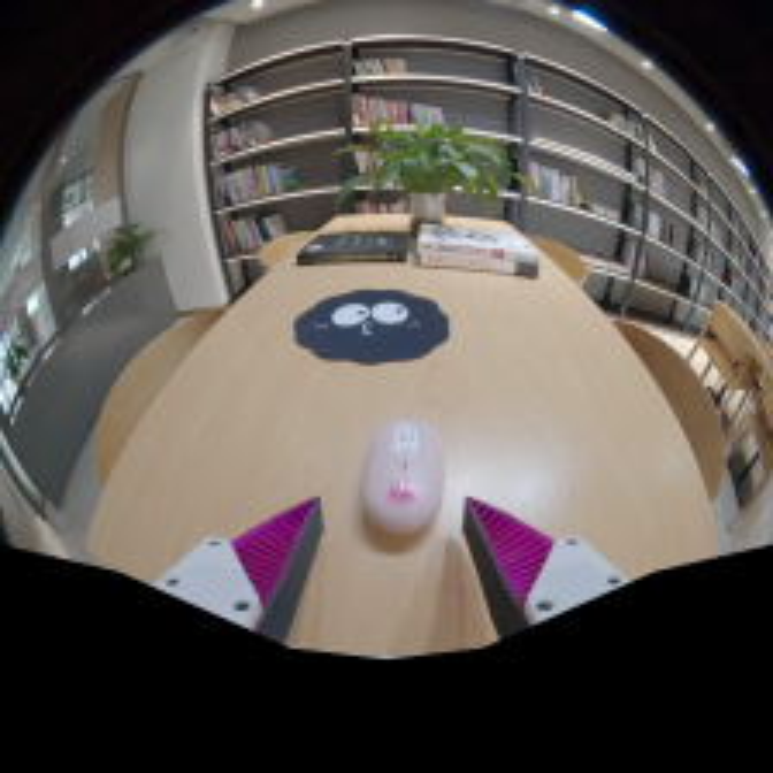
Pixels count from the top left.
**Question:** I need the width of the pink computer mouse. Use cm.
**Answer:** 5.6

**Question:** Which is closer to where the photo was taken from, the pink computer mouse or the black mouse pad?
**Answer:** pink computer mouse

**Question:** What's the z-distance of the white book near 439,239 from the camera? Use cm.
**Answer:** 57.9

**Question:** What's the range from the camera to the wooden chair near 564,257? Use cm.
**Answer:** 85.8

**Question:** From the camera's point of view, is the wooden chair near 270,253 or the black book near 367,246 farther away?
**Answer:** wooden chair

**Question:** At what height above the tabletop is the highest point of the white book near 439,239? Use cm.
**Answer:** 5.3

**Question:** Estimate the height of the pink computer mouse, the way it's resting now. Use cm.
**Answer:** 3.6

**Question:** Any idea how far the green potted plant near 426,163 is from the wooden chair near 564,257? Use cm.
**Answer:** 61.4

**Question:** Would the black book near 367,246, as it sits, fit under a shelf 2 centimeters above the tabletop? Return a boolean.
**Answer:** false

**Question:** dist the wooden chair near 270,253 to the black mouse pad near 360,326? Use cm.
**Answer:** 68.2

